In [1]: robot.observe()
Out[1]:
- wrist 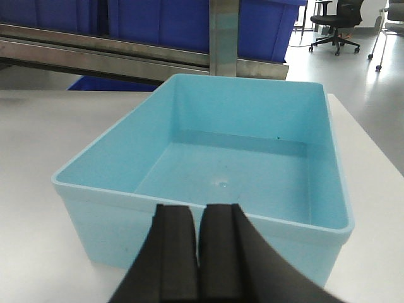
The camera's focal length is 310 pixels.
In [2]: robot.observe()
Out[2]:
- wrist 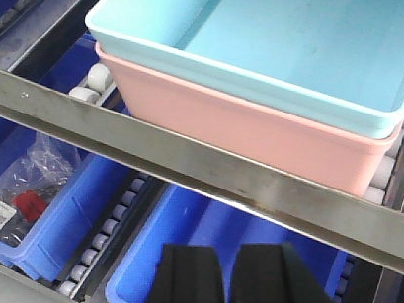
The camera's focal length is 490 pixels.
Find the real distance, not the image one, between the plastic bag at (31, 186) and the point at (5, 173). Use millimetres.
64 millimeters
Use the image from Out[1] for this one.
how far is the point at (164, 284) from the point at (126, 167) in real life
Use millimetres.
331 millimeters
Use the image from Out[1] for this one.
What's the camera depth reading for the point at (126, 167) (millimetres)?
392 millimeters
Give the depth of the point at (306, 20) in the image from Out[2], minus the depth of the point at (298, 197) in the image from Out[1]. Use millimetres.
64 millimeters
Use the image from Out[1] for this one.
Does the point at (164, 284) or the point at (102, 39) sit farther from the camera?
The point at (102, 39)
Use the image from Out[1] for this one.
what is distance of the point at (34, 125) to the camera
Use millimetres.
613 millimeters
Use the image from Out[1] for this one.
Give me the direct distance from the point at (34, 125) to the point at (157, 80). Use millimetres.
279 millimeters
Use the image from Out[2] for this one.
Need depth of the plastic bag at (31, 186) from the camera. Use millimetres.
974 millimeters
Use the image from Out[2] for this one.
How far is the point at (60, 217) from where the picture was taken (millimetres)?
817 millimeters
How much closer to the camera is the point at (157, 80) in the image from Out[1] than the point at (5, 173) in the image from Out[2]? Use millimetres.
249 millimeters
